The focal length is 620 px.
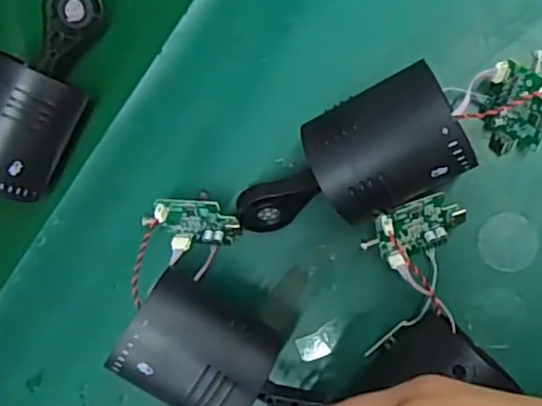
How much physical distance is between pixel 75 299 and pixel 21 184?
69 millimetres

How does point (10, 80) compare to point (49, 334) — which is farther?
point (49, 334)

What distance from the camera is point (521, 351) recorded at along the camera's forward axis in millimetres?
305

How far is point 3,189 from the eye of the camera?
321 millimetres

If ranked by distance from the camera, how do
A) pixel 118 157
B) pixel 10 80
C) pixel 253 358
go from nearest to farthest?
pixel 253 358 → pixel 10 80 → pixel 118 157

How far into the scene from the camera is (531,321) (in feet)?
1.00

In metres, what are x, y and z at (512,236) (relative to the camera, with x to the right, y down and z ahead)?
(0.122, 0.016, 0.309)

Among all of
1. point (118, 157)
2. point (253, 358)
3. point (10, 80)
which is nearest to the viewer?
point (253, 358)

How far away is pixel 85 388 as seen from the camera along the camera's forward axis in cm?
34.8

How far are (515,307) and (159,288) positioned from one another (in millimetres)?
174

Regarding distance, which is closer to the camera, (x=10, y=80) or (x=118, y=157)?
(x=10, y=80)

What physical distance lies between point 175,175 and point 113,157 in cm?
3.7

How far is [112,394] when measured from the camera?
0.35 metres

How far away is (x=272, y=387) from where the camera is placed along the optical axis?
306mm

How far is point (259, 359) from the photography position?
28.6 centimetres

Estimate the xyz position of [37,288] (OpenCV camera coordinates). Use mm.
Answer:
(-127, 46, 351)

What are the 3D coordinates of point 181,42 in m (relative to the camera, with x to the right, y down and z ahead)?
(-0.049, -0.089, 0.344)

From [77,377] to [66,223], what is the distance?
84 millimetres

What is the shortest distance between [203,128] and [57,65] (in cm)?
8.1

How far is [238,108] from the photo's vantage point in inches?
13.31

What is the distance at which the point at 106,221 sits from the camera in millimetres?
351

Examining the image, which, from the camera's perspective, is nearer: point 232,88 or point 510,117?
point 510,117

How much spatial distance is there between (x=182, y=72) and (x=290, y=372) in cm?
17.0
